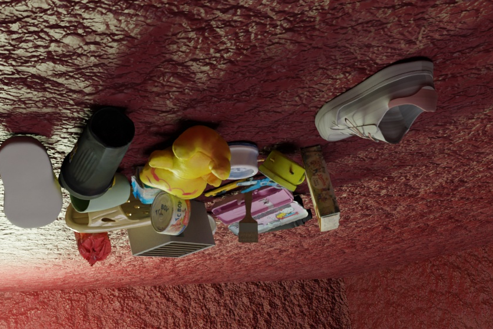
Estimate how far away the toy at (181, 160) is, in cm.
96.1
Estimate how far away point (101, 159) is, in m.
0.849
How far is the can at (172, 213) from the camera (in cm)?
105.8
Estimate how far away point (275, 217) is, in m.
1.386
